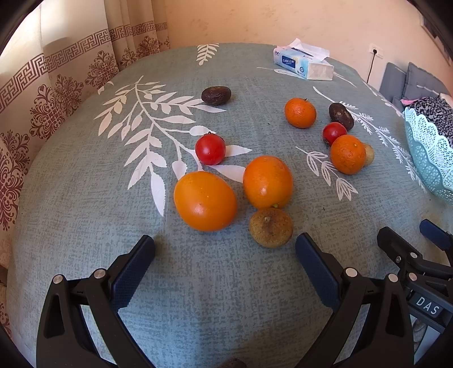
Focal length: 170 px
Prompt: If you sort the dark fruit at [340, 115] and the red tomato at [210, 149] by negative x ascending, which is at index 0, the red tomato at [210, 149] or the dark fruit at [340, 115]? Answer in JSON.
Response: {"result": "the dark fruit"}

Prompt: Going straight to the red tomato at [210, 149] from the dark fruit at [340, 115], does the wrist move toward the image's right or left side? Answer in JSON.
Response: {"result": "left"}

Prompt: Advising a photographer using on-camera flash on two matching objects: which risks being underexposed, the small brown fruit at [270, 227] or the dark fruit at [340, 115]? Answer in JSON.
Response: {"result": "the dark fruit"}

